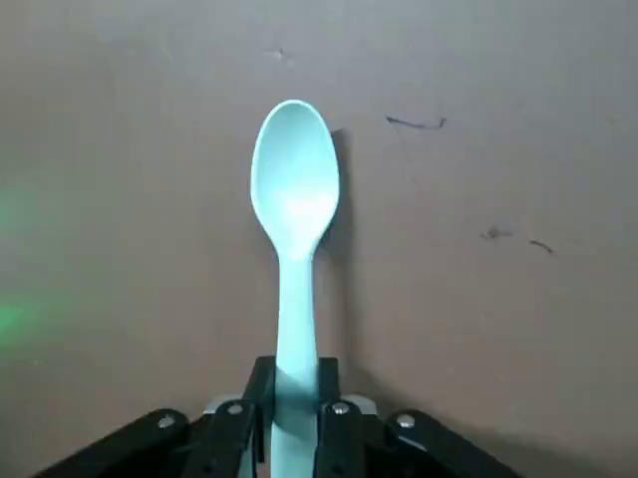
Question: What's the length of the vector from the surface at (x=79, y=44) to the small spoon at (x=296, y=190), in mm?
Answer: 161 mm

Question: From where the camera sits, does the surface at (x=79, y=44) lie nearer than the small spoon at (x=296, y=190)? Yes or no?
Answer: no

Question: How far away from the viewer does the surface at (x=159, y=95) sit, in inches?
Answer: 7.4 in

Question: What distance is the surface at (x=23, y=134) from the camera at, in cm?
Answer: 25.1 cm

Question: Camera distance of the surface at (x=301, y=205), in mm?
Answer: 149 mm

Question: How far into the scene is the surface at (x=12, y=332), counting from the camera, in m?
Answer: 0.316 m

